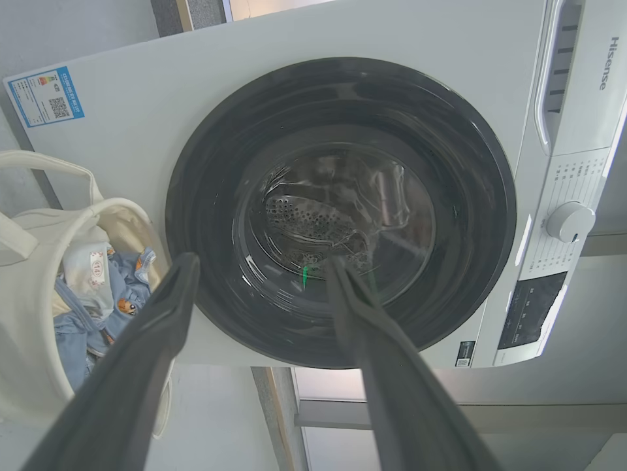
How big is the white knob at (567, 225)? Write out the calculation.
Real size ≈ 5.7 cm
Endpoints: (559, 240), (581, 203)
Size in the image = √((581 - 559)² + (240 - 203)²) = 43 px
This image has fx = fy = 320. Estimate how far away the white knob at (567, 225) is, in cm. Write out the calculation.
Distance from the camera = focal length · real size / size in the image = 320 · 5.7 / 43 = 42.4 cm
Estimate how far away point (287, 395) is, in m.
1.900
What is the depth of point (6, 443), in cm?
45.3
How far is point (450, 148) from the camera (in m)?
0.396
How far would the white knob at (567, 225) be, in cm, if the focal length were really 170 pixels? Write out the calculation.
Distance from the camera = focal length · real size / size in the image = 170 · 5.7 / 43 = 22.5 cm
